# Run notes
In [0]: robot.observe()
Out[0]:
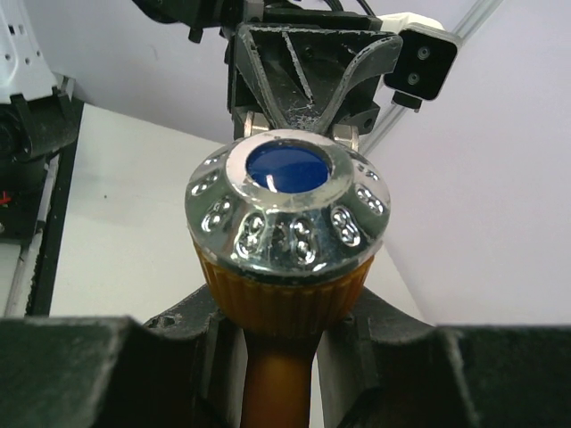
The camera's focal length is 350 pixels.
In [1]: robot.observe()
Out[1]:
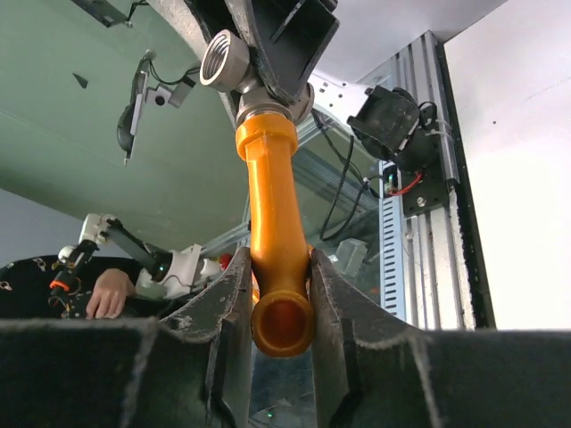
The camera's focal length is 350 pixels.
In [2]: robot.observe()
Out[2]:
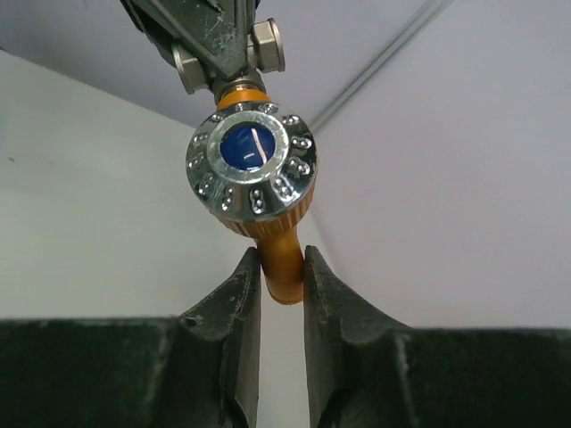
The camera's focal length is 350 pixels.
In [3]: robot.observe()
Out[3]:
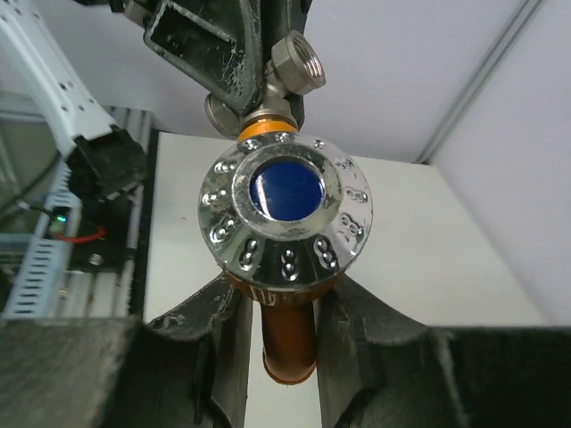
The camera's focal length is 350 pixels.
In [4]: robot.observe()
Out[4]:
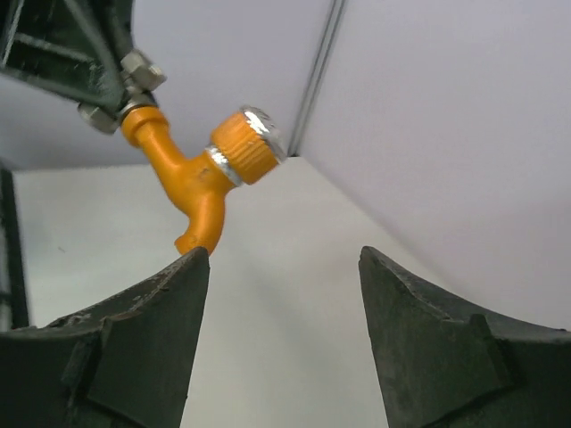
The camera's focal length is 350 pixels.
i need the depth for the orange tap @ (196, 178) 18.9 centimeters or so.
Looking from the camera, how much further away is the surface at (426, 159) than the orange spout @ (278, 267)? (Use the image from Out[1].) 40.9 centimeters more distance.
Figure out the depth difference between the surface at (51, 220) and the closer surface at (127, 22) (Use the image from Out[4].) The surface at (51, 220) is farther by 32.9 centimeters.
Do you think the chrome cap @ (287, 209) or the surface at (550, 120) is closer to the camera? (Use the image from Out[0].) The chrome cap @ (287, 209) is closest.
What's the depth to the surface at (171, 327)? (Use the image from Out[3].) 6.9 centimeters from the camera.
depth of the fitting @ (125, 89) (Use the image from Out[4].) Roughly 20.3 centimeters from the viewpoint.
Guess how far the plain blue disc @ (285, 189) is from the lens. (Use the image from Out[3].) Approximately 8.1 centimeters.
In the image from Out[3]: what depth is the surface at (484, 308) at About 62.0 centimeters.
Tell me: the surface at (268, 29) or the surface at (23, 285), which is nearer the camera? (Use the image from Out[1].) I'd say the surface at (268, 29).
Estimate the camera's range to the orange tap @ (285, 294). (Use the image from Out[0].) Estimated at 6.8 centimeters.
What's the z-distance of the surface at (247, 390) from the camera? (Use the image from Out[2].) That's 6.1 centimeters.
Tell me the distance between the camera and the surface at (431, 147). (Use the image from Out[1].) It's 52.8 centimeters away.
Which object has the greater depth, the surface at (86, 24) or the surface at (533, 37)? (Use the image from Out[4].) The surface at (533, 37) is the farther one.
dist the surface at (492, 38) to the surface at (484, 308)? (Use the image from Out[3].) Around 58.9 centimeters.
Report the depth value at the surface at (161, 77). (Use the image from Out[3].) I'd say 70.6 centimeters.
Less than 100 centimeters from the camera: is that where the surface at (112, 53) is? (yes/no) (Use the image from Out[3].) Yes.
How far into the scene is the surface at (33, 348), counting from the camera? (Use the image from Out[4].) It's about 4.5 centimeters away.
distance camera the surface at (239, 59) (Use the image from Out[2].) Close to 16.3 centimeters.
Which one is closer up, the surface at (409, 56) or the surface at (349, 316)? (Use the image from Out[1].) Should be the surface at (349, 316).
